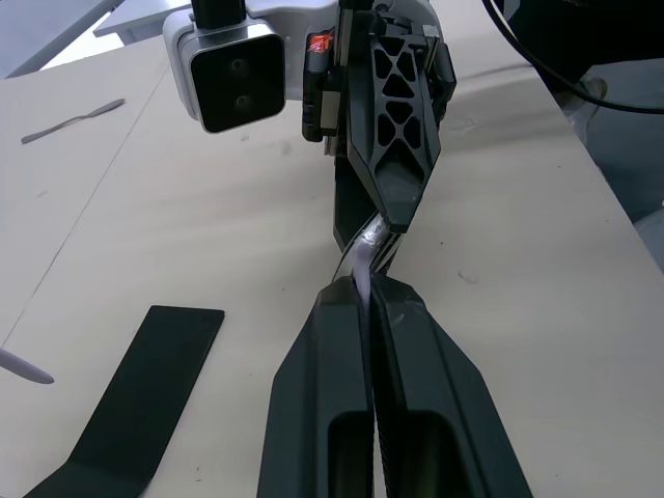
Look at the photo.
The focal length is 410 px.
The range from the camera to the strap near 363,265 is 94 mm.
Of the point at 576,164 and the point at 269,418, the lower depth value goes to the point at 269,418.
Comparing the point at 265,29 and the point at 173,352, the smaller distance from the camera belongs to the point at 265,29.
